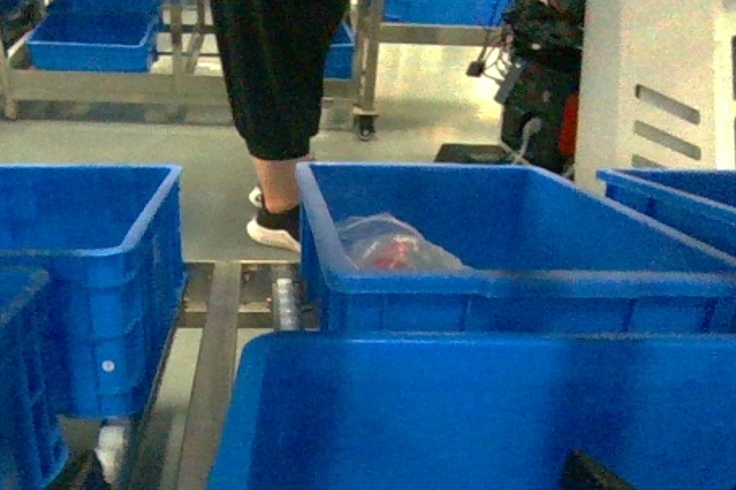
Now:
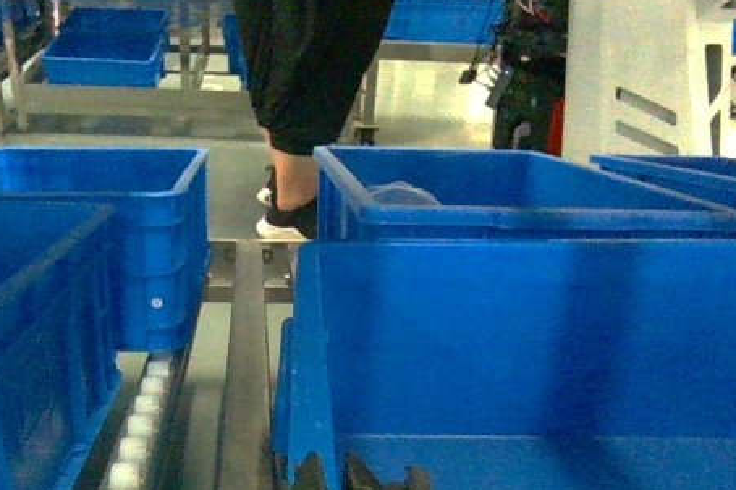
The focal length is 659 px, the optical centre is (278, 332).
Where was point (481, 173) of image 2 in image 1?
[478, 194]
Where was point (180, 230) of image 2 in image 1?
[133, 286]
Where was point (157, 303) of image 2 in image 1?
[108, 366]
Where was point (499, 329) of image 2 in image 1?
[477, 431]
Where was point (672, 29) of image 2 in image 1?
[696, 22]
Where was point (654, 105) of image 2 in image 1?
[676, 104]
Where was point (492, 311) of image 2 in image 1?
[469, 413]
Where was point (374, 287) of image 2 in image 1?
[332, 388]
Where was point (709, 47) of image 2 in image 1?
out of view
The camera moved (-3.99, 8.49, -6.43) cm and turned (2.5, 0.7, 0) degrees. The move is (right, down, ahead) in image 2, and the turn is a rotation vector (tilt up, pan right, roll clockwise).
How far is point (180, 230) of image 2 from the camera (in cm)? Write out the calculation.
In image 1: (133, 286)
Lens distortion: small
Corrected for the turn = (133, 286) rotated by (-2.5, -0.7, 0) degrees = (125, 315)
Shift in y = 315 − 230 = 85 px
Pixels from centre = 315 − 332 = -17 px
Depth = (focal length × move down − pixels from centre × move ahead) ÷ shift = (659 × 8.49 − (-17) × (-6.43)) ÷ 85 = (5594.91 − 109.31) ÷ 85 = 5485.6 ÷ 85 = 64.5 cm
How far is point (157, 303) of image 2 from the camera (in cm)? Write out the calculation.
In image 1: (108, 366)
Lens distortion: small
Corrected for the turn = (108, 366) rotated by (-2.5, -0.7, 0) degrees = (99, 395)
Shift in y = 395 − 303 = 92 px
Pixels from centre = 395 − 332 = 63 px
Depth = (focal length × move down − pixels from centre × move ahead) ÷ shift = (659 × 8.49 − 63 × (-6.43)) ÷ 92 = (5594.91 − (-405.09)) ÷ 92 = 6000 ÷ 92 = 65.2 cm
